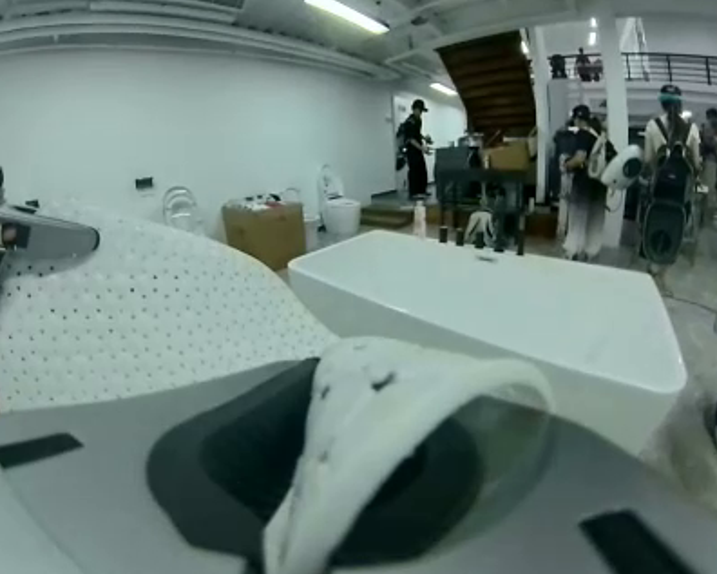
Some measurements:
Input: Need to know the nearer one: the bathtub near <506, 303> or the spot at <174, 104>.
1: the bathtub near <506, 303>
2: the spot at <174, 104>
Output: 1
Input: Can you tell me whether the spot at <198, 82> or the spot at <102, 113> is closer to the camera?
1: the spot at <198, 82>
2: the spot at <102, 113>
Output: 2
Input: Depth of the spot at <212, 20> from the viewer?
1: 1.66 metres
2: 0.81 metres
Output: 1
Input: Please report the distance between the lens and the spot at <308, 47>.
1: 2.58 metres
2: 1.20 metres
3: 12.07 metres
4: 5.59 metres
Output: 1
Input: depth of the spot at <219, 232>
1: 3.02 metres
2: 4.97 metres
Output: 1
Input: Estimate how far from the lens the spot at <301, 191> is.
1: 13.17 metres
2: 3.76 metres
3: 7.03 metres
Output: 2
